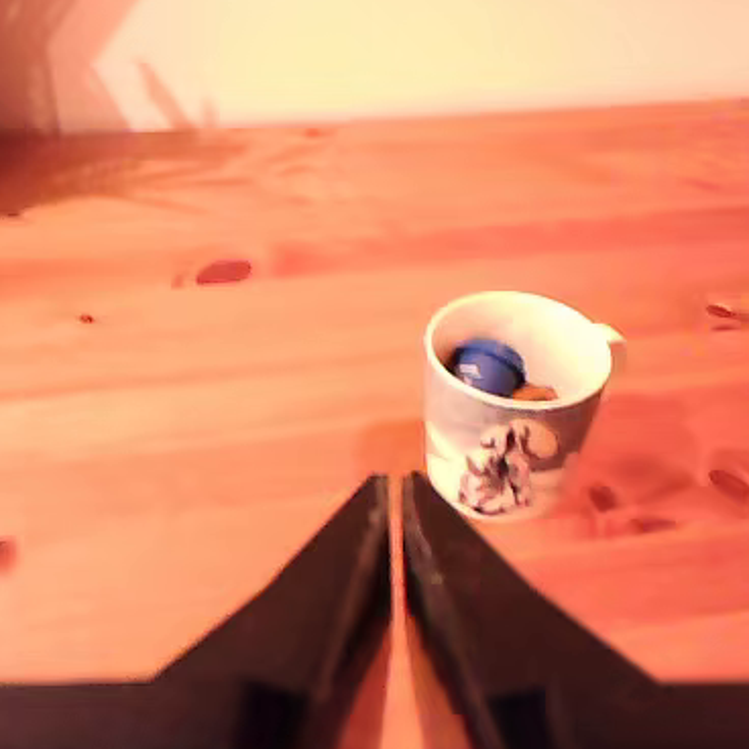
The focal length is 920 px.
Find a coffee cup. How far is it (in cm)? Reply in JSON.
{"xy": [513, 416], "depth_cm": 38.8}
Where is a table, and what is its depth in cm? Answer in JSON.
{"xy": [149, 416], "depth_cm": 48.7}
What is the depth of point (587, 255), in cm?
62.7
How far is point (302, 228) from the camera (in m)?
0.643
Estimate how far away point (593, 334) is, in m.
0.426
